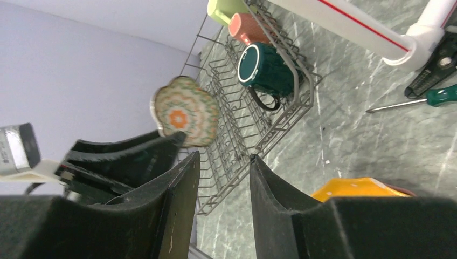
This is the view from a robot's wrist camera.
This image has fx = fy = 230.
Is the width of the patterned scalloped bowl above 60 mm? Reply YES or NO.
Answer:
YES
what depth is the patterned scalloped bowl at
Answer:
Looks like 310 mm.
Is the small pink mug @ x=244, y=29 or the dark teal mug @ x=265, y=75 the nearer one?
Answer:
I'd say the dark teal mug.
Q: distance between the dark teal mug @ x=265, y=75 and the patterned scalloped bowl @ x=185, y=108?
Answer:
Best guess: 162 mm.
